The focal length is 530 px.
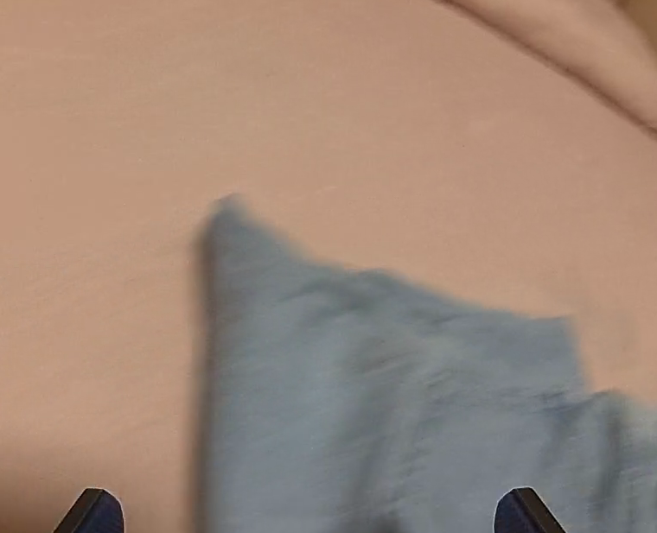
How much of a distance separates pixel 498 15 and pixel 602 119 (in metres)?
0.185

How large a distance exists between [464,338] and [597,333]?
5.95 inches

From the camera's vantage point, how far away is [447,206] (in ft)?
1.036

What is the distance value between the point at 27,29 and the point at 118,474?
0.815 feet

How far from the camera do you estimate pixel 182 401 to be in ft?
0.578

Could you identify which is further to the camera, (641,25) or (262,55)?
(641,25)

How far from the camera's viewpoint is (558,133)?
48.4 cm

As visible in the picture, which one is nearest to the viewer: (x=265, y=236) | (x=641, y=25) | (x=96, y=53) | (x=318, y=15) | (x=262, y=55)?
(x=265, y=236)

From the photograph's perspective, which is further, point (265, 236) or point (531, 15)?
point (531, 15)

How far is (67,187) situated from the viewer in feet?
0.661

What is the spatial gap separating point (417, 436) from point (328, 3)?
37.0 centimetres

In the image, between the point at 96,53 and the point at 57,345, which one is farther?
the point at 96,53

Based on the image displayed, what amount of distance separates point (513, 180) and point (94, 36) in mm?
298

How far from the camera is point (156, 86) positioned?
0.261 metres

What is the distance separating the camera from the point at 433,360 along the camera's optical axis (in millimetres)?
209

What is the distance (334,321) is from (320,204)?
0.085 m

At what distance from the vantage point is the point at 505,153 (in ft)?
1.301

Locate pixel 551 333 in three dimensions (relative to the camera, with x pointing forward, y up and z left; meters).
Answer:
(0.272, -0.034, -0.122)

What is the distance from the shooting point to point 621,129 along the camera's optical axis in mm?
624

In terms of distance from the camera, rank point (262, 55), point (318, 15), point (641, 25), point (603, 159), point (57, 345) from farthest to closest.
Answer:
point (641, 25), point (603, 159), point (318, 15), point (262, 55), point (57, 345)

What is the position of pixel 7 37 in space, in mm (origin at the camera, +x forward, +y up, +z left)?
(237, 134, 174)

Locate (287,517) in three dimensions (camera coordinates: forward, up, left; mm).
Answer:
(153, -78, 13)

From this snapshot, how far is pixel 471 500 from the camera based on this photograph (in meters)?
0.179
